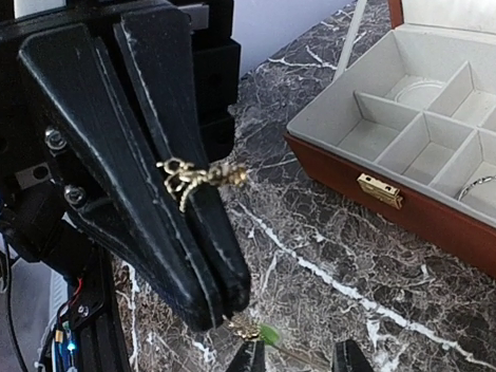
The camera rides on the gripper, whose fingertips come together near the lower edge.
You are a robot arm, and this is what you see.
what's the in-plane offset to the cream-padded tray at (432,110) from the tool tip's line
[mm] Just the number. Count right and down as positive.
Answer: (115, -8)
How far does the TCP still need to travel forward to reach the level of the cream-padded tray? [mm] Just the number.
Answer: 228
